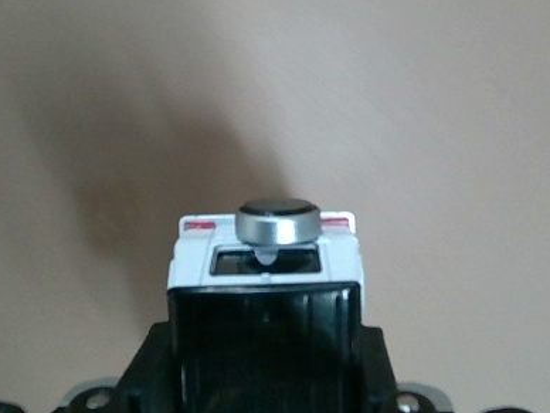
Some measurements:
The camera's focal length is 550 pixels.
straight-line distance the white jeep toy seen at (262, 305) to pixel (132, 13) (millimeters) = 132
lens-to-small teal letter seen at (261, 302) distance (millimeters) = Not found
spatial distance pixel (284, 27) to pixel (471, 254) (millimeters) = 127
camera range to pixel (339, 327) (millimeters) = 129
